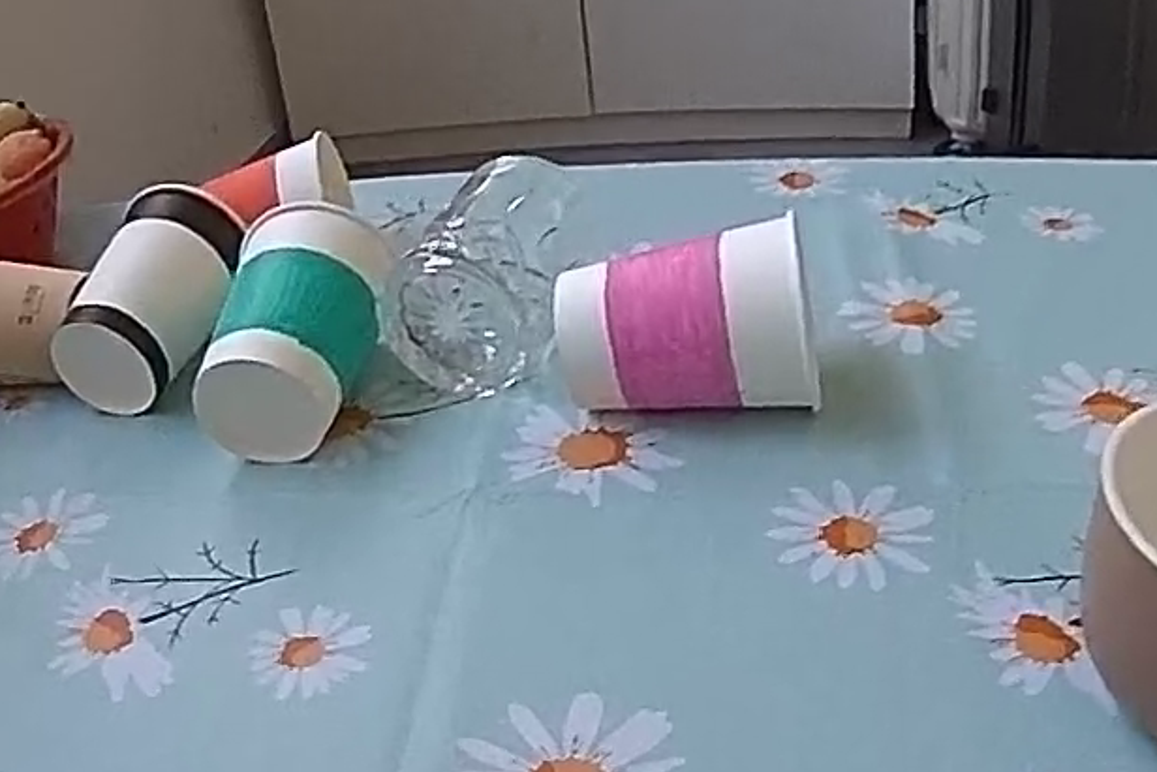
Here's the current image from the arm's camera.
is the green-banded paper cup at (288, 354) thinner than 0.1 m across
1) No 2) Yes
2) Yes
